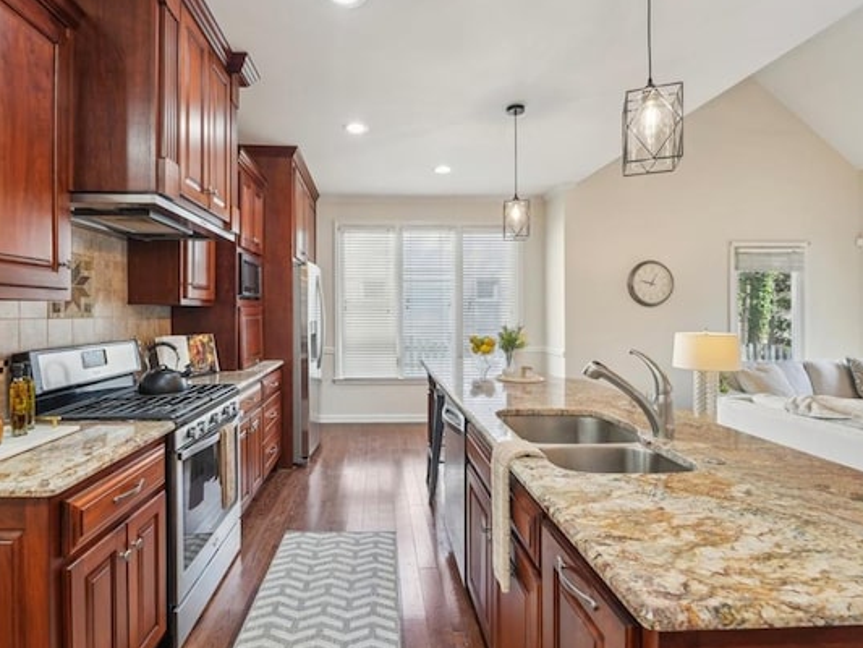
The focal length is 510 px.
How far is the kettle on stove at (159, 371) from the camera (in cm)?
243.9
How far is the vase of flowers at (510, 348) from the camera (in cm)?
357.0
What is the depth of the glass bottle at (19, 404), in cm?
169.4
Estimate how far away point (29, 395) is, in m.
1.74
